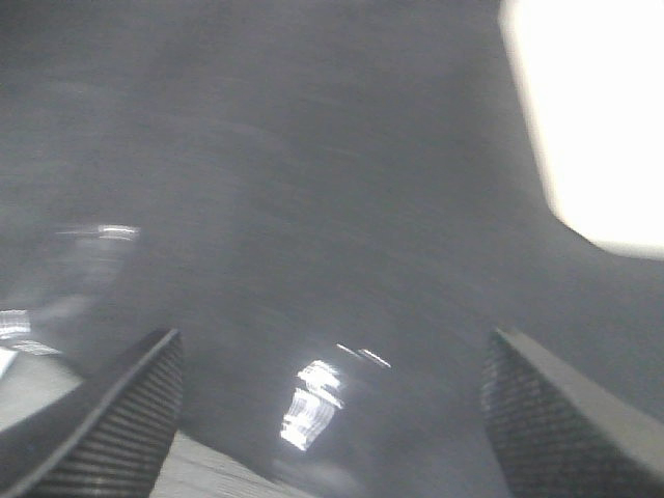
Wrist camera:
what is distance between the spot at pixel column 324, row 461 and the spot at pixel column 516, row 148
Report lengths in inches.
12.7
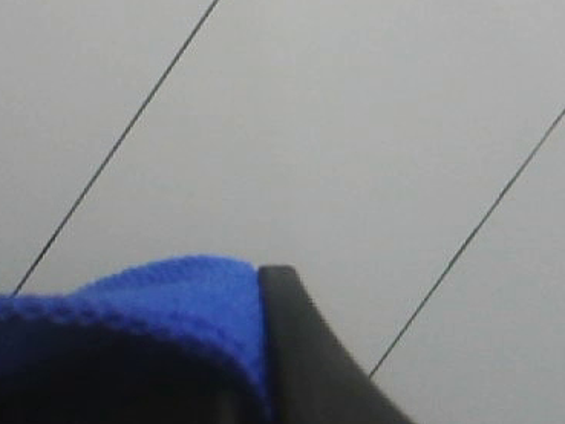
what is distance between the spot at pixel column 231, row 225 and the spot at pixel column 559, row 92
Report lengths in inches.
15.0
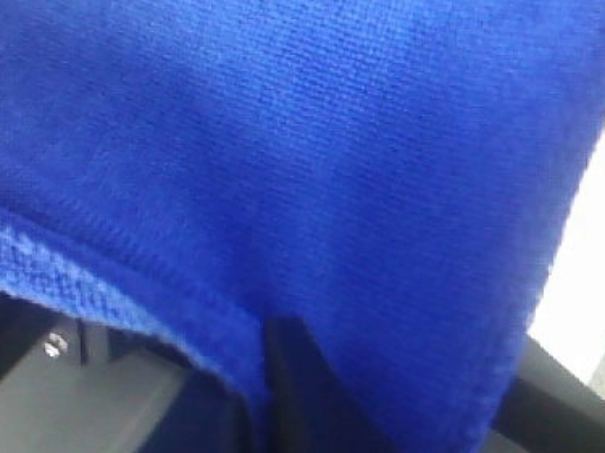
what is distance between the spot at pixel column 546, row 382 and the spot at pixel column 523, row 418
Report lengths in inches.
0.8
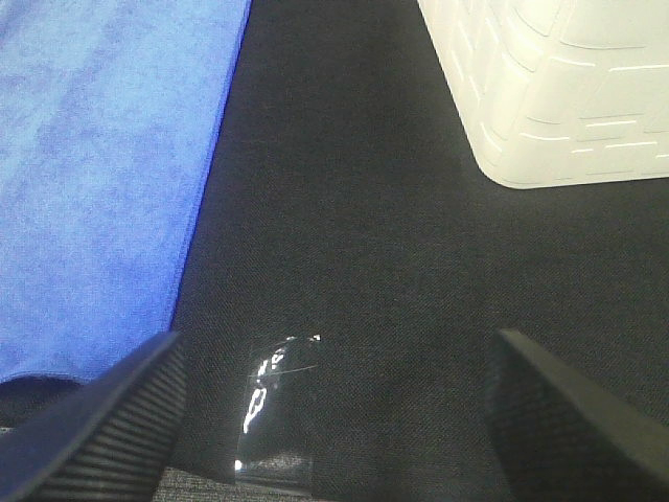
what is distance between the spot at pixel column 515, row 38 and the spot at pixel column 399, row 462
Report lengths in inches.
10.9
